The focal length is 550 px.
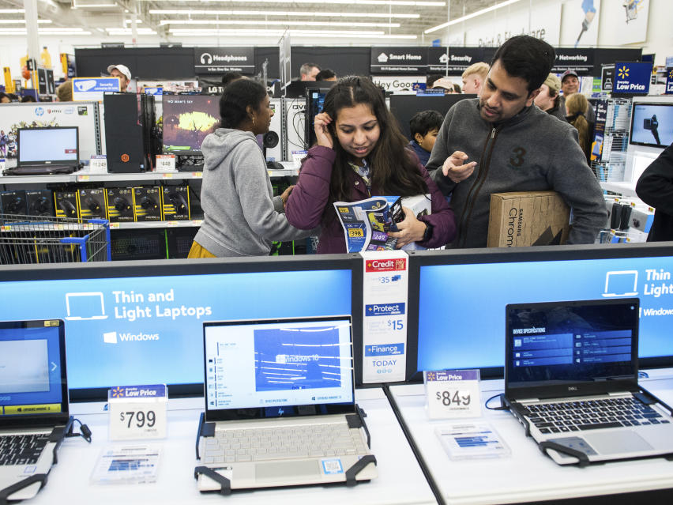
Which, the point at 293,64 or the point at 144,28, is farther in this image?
the point at 144,28

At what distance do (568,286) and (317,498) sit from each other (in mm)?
861

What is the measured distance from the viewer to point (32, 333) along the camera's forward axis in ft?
3.81

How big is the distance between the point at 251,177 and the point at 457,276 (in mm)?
1009

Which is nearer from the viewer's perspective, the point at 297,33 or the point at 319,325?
the point at 319,325

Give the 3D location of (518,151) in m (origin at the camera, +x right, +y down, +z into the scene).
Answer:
(0.59, -0.33, 1.79)

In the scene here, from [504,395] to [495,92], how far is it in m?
0.95

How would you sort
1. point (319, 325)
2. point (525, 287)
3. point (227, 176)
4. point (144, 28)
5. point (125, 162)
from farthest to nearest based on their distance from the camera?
point (144, 28)
point (125, 162)
point (227, 176)
point (525, 287)
point (319, 325)

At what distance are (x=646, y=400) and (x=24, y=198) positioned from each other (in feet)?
14.0

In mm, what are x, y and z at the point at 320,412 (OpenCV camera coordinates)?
(-37, 364, 1237)

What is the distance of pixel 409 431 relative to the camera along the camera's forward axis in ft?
4.11

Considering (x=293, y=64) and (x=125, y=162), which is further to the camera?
(x=293, y=64)

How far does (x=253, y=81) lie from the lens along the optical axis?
7.65 ft

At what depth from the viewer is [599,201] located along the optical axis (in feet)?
5.68

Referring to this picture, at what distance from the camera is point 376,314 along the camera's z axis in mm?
1377

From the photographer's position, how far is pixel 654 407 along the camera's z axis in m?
1.31

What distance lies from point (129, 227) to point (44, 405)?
10.5 feet

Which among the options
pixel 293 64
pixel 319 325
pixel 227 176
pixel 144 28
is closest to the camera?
pixel 319 325

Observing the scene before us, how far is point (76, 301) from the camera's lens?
1305 millimetres

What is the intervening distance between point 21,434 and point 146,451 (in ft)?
0.91

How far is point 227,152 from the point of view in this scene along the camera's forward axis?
2.14 meters

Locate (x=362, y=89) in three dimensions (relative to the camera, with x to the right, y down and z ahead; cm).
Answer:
(8, -50, 167)

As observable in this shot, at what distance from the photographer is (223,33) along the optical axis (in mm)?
20964
